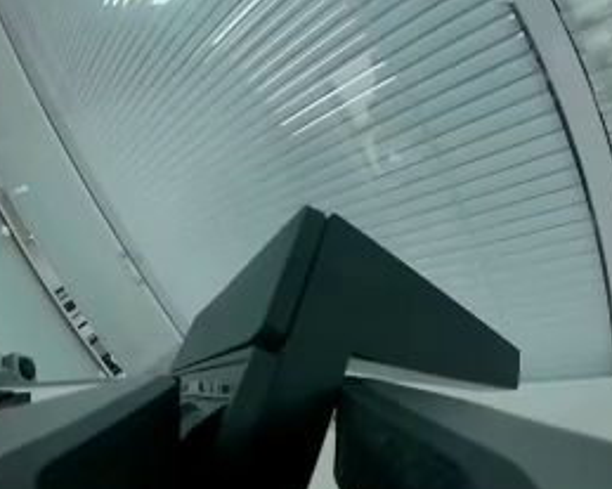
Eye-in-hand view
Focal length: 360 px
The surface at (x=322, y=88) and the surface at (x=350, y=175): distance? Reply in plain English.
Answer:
My estimate is 13.2 centimetres.
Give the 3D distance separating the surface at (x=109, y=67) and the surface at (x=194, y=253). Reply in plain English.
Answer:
~47.6 centimetres
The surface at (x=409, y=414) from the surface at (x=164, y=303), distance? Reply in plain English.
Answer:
112.6 centimetres or so.
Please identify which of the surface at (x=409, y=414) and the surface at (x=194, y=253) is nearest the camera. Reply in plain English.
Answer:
That would be the surface at (x=409, y=414).
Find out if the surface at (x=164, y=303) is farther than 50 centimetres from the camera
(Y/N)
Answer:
Y
